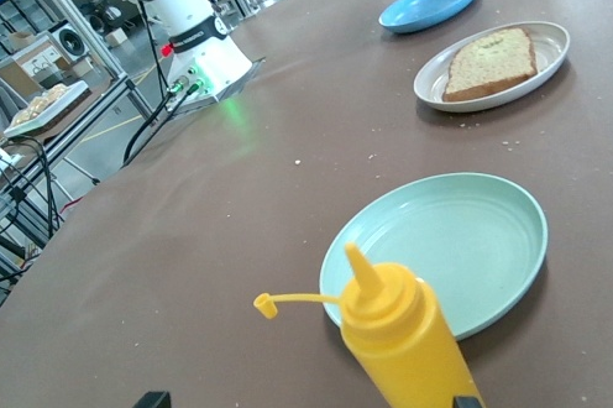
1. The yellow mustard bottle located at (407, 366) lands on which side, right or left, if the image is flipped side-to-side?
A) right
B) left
B) left
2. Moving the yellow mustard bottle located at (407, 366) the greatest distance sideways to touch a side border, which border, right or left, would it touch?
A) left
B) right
A) left
